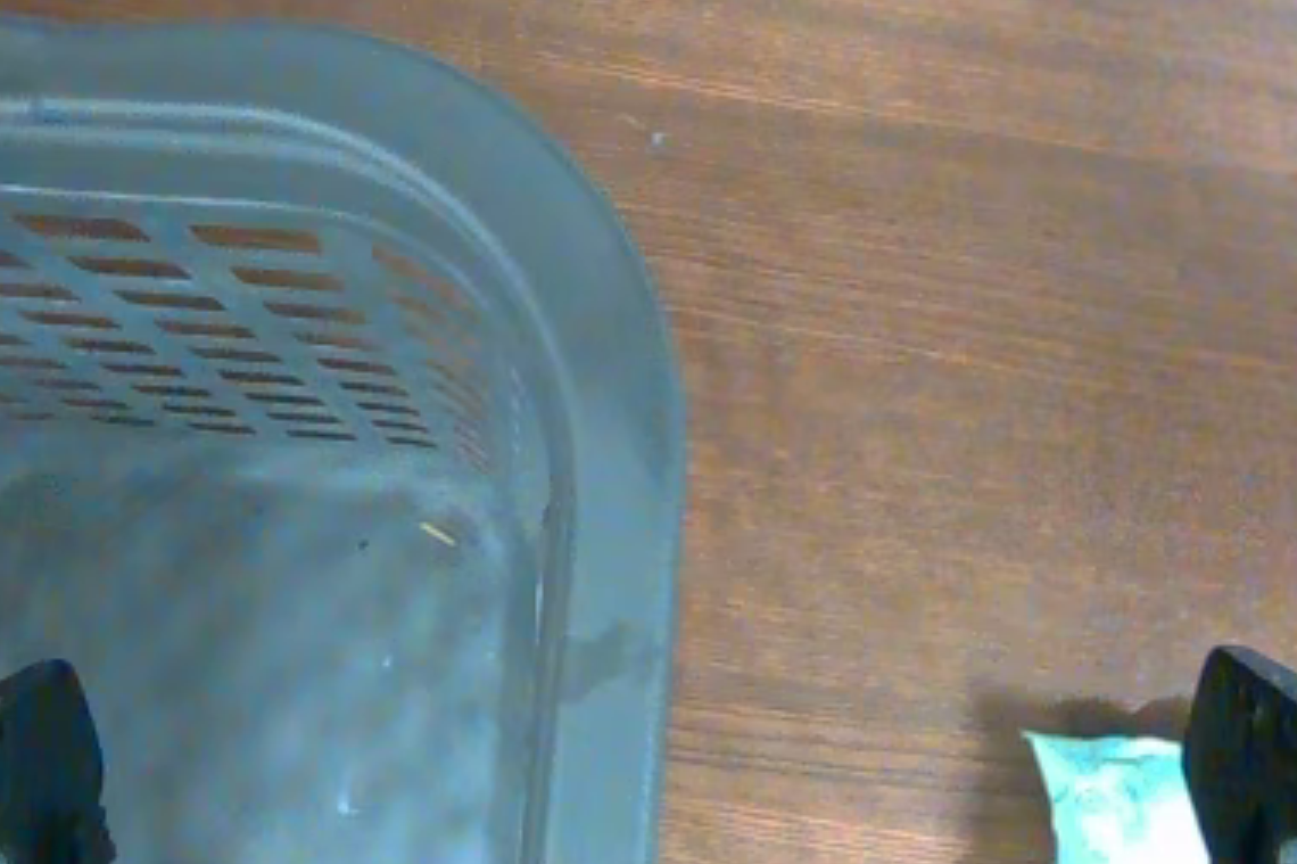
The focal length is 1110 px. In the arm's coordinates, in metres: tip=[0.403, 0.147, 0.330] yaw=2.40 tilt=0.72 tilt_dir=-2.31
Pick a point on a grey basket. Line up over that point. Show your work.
Grey basket: at (110, 343)
Where the gripper would land: (643, 686)
Gap right in the image: about -0.151 m
Gap up in the image: about 0.083 m
Image right, in the arm's axes = (cos(yaw), sin(yaw)) = (cos(2.40), sin(2.40)) = (-0.737, 0.675)
Image up, in the arm's axes = (-sin(yaw), cos(yaw)) = (-0.675, -0.737)
Move = gap right * image right + gap up * image up = -0.151 * (-0.737, 0.675) + 0.083 * (-0.675, -0.737) = (0.055, -0.163) m
New position = tip + move = (0.403, 0.147) + (0.055, -0.163) = (0.458, -0.016) m
Distance to move = sqrt(0.055^2 + (-0.163)^2) = 0.172 m
Lined up already (within 0.02 m)? 0.172 >= 0.02, so no
